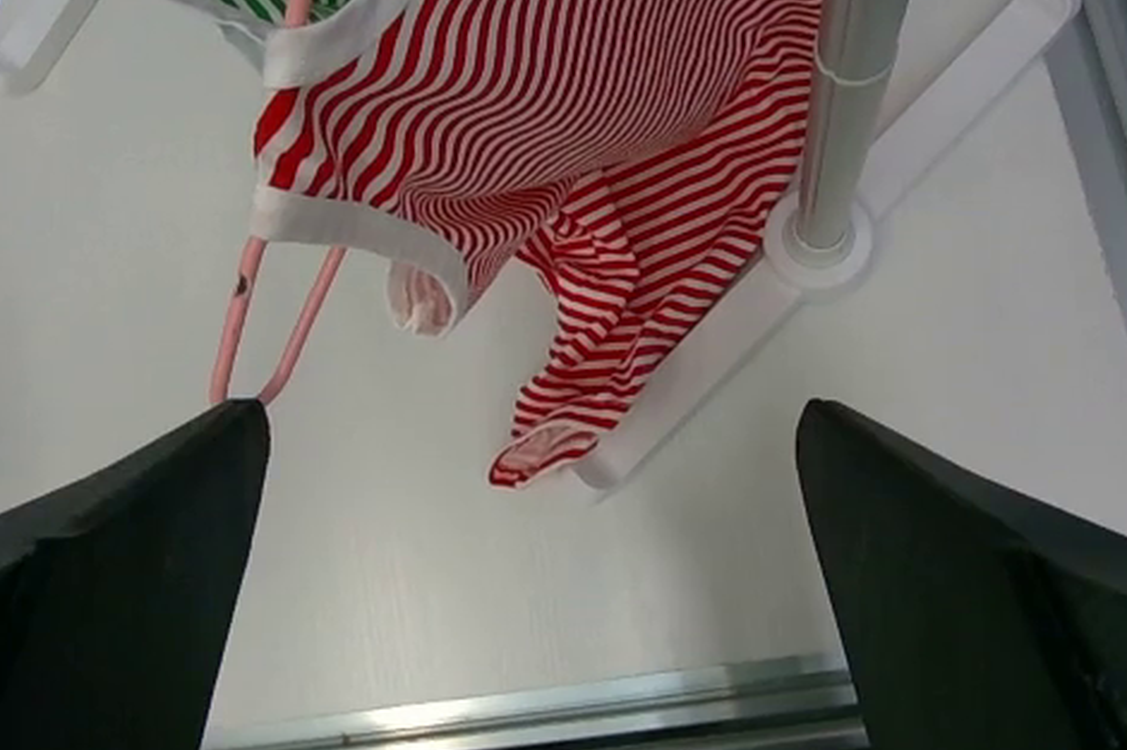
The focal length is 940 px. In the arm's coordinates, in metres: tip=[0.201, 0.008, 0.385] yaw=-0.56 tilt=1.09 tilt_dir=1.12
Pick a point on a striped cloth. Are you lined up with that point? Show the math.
Striped cloth: at (564, 73)
Where the gripper would land if lowered vertically: (681, 472)
Gap right in the picture ~ -0.017 m
Gap up in the picture ~ 0.117 m
Picture right, in the arm's axes = (cos(yaw), sin(yaw)) = (cos(-0.56), sin(-0.56)) = (0.847, -0.531)
Picture up, in the arm's axes = (-sin(yaw), cos(yaw)) = (0.531, 0.847)
Move = gap right * picture right + gap up * picture up = -0.017 * (0.847, -0.531) + 0.117 * (0.531, 0.847) = (0.048, 0.108) m
Target = tip + move = (0.201, 0.008) + (0.048, 0.108) = (0.249, 0.116) m
Length of the move = sqrt(0.048**2 + 0.108**2) = 0.118 m
Lined up (within 0.02 m)? 0.118 >= 0.02, so no
